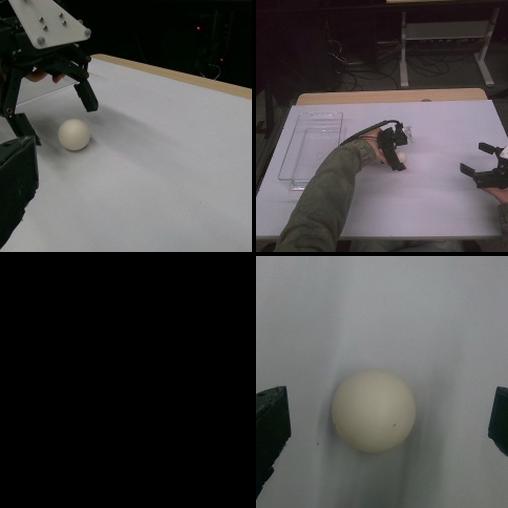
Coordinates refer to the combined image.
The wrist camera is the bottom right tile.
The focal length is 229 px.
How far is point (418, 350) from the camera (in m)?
0.141
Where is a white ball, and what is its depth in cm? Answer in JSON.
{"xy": [375, 413], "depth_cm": 10.0}
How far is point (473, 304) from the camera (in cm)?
14.2
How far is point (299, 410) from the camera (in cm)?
14.2
